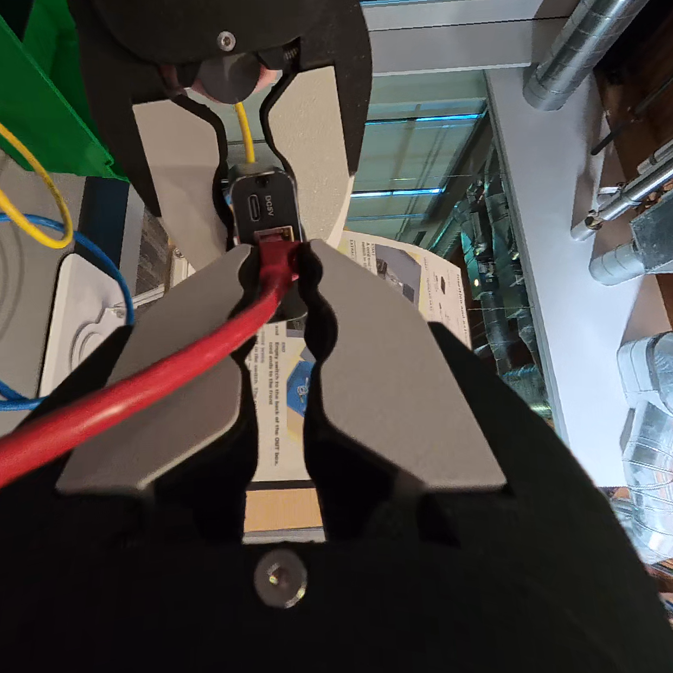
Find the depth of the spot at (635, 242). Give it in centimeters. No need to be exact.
About 254 cm.
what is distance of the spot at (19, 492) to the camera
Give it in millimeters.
The camera is 62 mm from the spot at (19, 492).
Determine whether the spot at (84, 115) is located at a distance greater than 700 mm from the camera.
No
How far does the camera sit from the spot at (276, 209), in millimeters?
Somewhere near 140 mm.
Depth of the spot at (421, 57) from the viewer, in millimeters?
About 3095 mm.
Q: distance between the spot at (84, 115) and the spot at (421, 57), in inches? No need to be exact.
134 in
